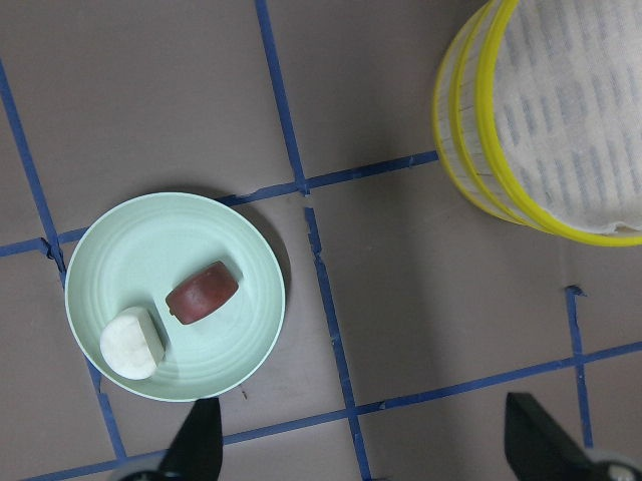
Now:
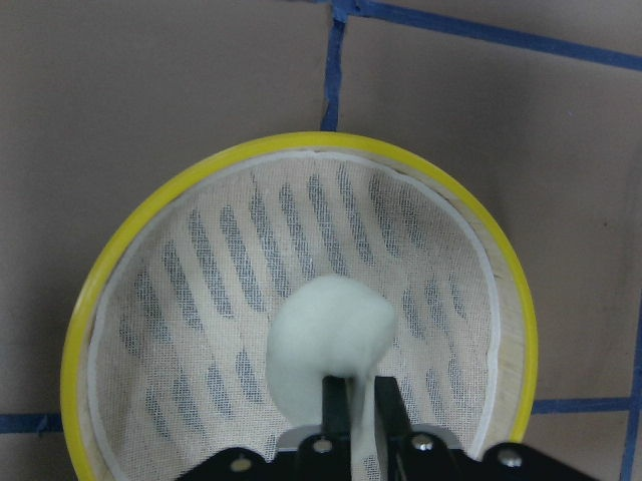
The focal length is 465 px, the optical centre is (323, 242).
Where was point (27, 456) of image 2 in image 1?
[405, 180]
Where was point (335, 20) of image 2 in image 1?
out of view
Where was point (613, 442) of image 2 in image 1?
out of view
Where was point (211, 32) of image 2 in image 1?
out of view
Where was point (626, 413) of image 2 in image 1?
out of view
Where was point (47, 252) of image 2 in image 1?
[390, 64]
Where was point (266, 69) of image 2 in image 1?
out of view
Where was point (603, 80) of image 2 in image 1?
out of view
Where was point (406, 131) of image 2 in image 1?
out of view
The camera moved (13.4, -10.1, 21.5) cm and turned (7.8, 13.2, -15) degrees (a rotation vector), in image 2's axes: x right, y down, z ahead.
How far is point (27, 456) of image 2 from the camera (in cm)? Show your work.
Same point in image 1: (405, 180)
Lens distortion: small
Without the rotation = (405, 180) rotated by (-7.8, -13.2, 15) degrees = (303, 253)
Disparity in x = 303 - 27 = 276 px
Pixels from centre = 303 - 323 = -20 px
Depth = (focal length * move right - pixels from centre * move ahead) / disparity = (465 * 13.4 - (-20) * 21.5) / 276 = (6231 - (-430)) / 276 = 6661 / 276 = 24.1 cm
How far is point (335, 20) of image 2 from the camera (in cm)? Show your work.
Same point in image 1: out of view, so can't triangulate
Depth ~ 26.3 cm
